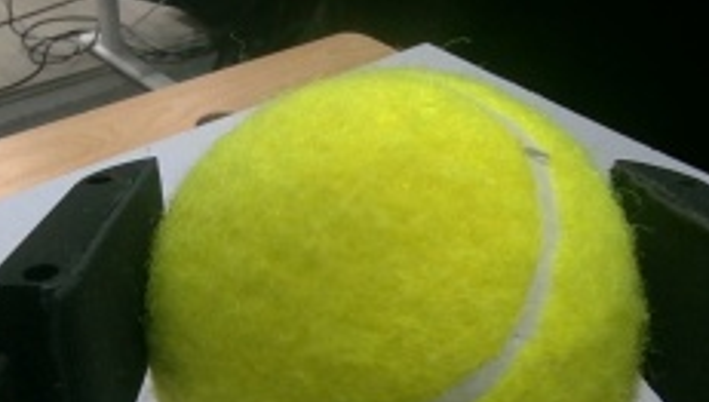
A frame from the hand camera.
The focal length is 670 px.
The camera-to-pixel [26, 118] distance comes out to 177cm.
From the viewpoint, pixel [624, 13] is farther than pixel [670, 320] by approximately 111cm.
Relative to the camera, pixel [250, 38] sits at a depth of 205cm.
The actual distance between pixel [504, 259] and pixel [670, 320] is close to 4cm.
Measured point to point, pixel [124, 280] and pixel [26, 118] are 190cm apart.
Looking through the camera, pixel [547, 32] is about 136cm away.
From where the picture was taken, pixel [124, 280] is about 8cm away.
